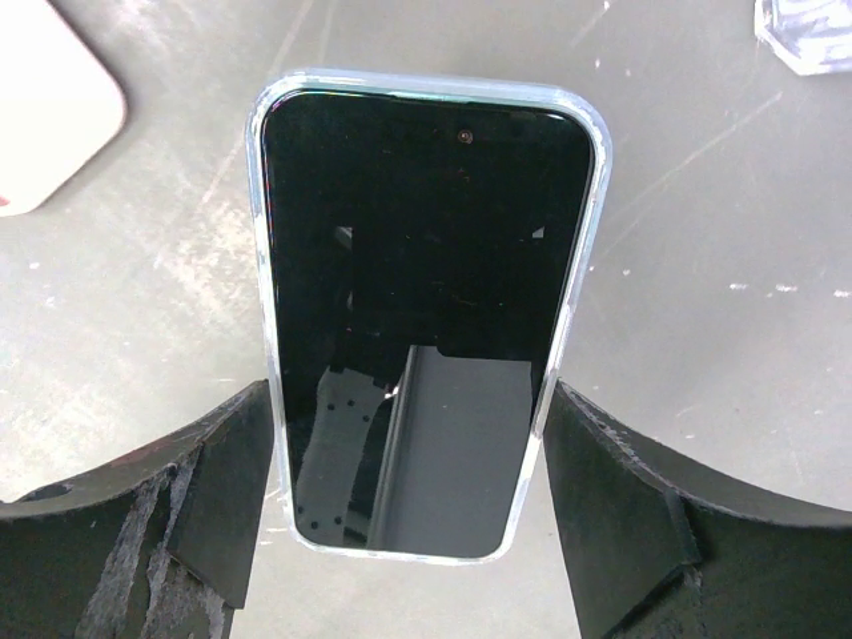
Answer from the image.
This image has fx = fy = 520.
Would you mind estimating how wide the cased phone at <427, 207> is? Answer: around 7 centimeters
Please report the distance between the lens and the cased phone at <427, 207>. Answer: around 11 centimeters
